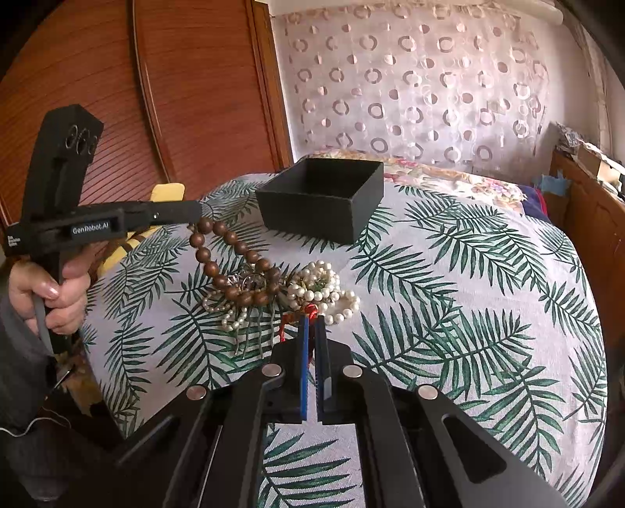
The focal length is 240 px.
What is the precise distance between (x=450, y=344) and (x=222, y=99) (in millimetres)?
1271

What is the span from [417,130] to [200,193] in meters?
1.736

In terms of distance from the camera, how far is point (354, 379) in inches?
2.92

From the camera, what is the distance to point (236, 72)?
2.976ft

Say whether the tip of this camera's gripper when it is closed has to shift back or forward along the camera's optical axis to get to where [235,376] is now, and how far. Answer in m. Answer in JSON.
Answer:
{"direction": "forward", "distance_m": 0.035}

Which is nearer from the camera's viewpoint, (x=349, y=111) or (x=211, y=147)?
(x=211, y=147)

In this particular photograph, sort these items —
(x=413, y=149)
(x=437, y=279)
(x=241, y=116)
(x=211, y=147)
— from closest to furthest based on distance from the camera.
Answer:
(x=437, y=279) < (x=211, y=147) < (x=241, y=116) < (x=413, y=149)

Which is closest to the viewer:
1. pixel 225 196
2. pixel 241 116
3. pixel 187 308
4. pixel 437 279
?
pixel 437 279

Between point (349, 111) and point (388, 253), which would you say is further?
point (349, 111)

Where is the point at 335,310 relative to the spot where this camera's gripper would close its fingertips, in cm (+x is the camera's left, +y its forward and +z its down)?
(-1.9, 6.7, 0.3)

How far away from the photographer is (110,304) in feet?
0.821

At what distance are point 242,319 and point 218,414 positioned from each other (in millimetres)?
142

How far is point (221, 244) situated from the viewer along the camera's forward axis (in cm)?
30.9

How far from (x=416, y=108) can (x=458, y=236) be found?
190.7 cm

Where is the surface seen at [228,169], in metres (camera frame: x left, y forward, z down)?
(0.419, 1.100, -0.473)

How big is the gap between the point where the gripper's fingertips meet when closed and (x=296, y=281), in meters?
0.085

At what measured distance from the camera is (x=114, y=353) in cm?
18.6

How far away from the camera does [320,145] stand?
2.178 meters

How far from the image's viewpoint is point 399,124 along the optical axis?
169.6 centimetres

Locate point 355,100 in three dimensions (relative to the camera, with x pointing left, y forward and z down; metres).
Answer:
(-0.383, 1.732, -1.420)

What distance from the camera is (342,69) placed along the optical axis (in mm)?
1576

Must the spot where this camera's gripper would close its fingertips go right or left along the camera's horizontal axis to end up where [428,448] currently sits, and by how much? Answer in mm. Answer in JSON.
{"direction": "right", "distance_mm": 32}

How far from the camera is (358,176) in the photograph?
1.074 ft

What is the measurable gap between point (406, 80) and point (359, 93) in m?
0.438

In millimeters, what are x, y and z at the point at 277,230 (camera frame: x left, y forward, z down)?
(44, 311, -42)

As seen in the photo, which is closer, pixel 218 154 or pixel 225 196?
pixel 225 196

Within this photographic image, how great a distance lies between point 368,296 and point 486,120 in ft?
6.749
